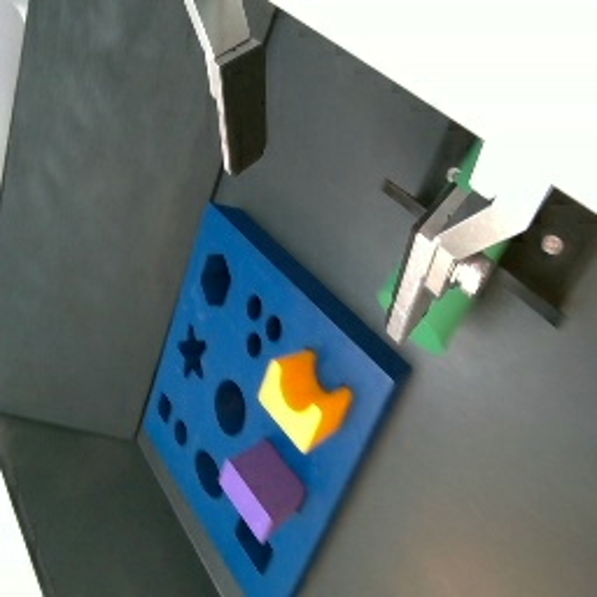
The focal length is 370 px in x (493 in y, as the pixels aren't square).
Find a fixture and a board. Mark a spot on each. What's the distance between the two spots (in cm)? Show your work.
Fixture: at (542, 262), depth ≈ 25.3 cm
Board: at (234, 350), depth ≈ 36.0 cm
Difference in the image plane ≈ 23.9 cm
Depth difference = 36.0 − 25.3 = 10.7 cm
Straight-line distance = √(difference in the image plane² + depth difference²) = √(23.9² + 10.7²) = 26.2 cm
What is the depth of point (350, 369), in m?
0.291
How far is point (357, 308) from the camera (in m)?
0.340
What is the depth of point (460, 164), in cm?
28.1
